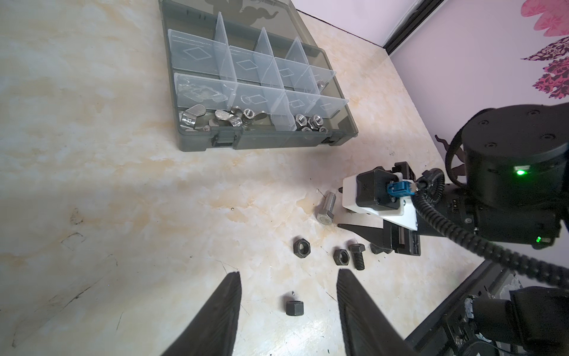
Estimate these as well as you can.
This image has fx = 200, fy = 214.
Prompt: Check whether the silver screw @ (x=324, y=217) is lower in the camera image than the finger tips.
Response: No.

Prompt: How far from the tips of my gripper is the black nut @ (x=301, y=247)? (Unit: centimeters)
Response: Estimated at 18.9 cm.

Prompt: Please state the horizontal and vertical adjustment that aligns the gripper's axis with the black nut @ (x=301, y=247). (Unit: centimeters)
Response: To center the black nut @ (x=301, y=247) on the tool axis, the gripper moves 2.3 cm to the right and 12.6 cm down.

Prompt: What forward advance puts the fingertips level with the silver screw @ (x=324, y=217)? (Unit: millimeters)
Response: Approximately 174 mm.

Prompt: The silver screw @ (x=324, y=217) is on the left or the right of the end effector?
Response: Right.

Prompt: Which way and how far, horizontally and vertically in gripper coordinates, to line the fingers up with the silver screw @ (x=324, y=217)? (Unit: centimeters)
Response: Move the gripper 6.0 cm to the right and 10.4 cm down.

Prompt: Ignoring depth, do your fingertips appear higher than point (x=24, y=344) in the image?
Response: Yes.

